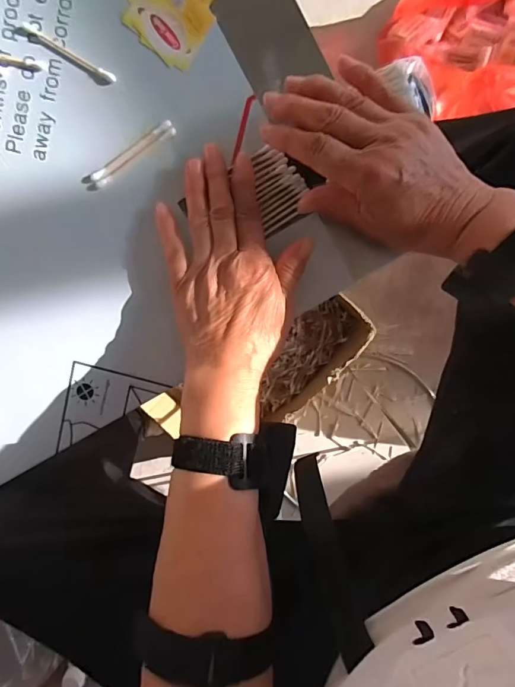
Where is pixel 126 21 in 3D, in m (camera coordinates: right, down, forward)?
(-0.094, -0.233, 0.306)

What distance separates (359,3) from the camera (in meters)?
0.710

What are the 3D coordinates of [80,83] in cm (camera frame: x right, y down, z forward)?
(-13.1, -19.2, 31.4)

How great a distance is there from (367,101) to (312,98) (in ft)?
0.116

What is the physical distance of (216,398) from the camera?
0.286m

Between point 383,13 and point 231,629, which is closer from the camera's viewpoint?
point 231,629

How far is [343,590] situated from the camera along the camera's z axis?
28.6 centimetres

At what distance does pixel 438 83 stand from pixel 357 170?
1.761ft

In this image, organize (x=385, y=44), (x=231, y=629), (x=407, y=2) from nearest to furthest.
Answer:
(x=231, y=629) → (x=407, y=2) → (x=385, y=44)

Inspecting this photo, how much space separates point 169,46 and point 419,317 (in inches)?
23.98

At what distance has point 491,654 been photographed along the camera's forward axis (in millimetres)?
159

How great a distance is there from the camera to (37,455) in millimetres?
365

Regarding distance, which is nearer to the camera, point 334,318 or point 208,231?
point 208,231

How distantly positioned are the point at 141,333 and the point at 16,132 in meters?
0.177

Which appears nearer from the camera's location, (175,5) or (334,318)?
(175,5)

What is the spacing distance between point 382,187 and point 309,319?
18.81 inches

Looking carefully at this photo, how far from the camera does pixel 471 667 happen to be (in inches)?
6.24

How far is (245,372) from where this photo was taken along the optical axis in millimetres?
295

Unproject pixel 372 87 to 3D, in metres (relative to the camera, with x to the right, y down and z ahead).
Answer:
(0.076, -0.169, 0.281)

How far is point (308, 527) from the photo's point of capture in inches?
13.44

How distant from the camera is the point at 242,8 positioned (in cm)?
30.6

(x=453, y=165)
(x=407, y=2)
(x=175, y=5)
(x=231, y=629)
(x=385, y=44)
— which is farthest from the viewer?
(x=385, y=44)

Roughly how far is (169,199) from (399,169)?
168 mm
